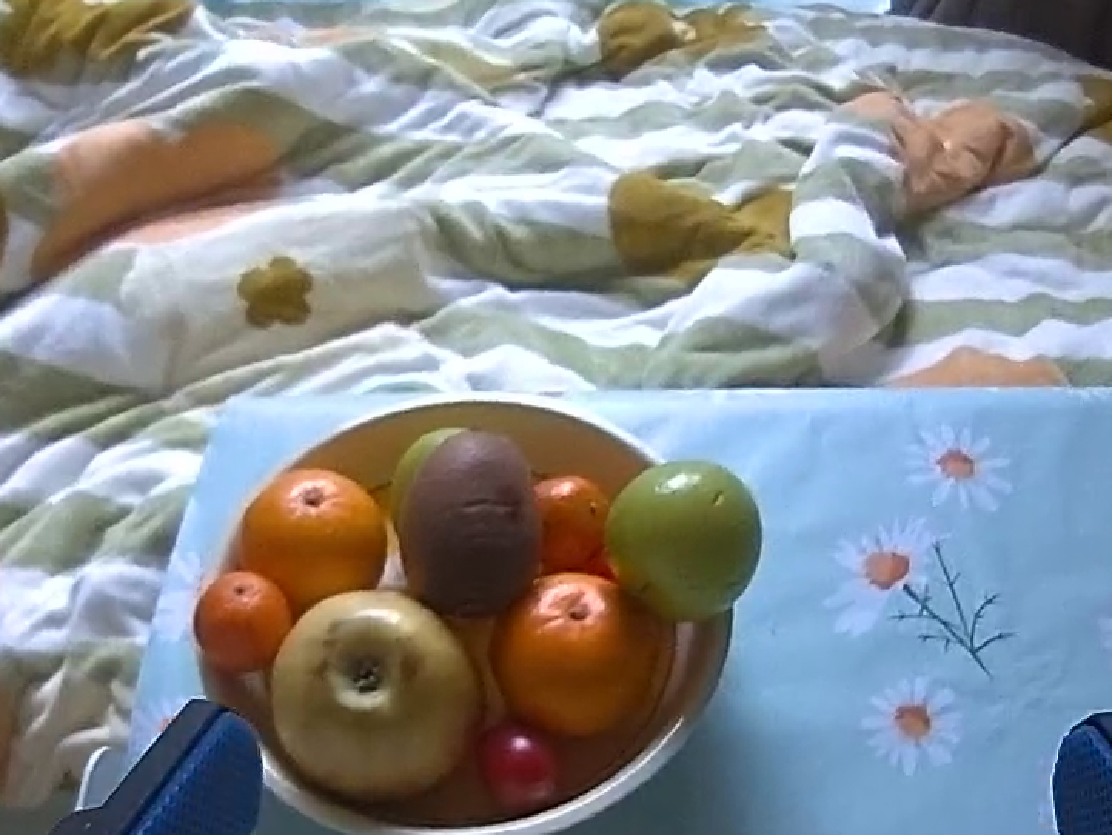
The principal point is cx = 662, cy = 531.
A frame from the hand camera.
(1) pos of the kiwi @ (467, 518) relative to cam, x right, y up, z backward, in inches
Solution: -2.5, -1.0, -12.1
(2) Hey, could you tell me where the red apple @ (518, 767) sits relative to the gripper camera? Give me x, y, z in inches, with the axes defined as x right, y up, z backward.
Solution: -1.8, -4.2, -11.5
